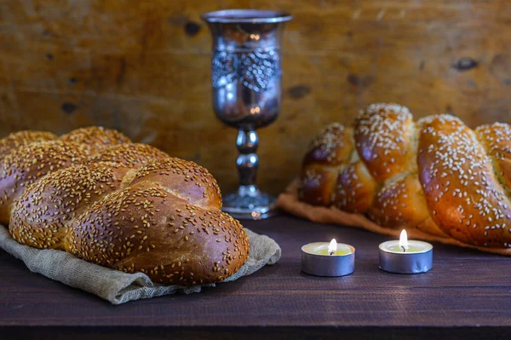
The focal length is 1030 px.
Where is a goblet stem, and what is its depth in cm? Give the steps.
Location: (247, 156)
Opposite edges: (247, 129), (249, 190)
Size in the image = √((249 - 247)² + (190 - 129)²) = 61 px
Physical size ≈ 5.0 cm
Distance = focal length × physical size / size in the image = 1030 × 5.0 / 61 = 84.4 cm
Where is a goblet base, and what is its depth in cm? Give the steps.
Location: (249, 204)
Opposite edges: (222, 202), (274, 205)
Size in the image = √((274 - 222)² + (205 - 202)²) = 52 px
Physical size ≈ 4.2 cm
Distance = focal length × physical size / size in the image = 1030 × 4.2 / 52 = 83.2 cm
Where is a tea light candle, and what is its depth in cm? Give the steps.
Location: (328, 258)
Opposite edges: (301, 258), (354, 259)
Size in the image = √((354 - 301)² + (259 - 258)²) = 53 px
Physical size ≈ 3.5 cm
Distance = focal length × physical size / size in the image = 1030 × 3.5 / 53 = 68.0 cm
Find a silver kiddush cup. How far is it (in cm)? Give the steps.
Location: (246, 93)
Opposite edges: (246, 9), (248, 217)
Size in the image = √((248 - 246)² + (217 - 9)²) = 208 px
Physical size ≈ 16.1 cm
Distance = focal length × physical size / size in the image = 1030 × 16.1 / 208 = 79.7 cm
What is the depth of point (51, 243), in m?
0.688
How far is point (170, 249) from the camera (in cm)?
64.7
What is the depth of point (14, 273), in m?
0.691
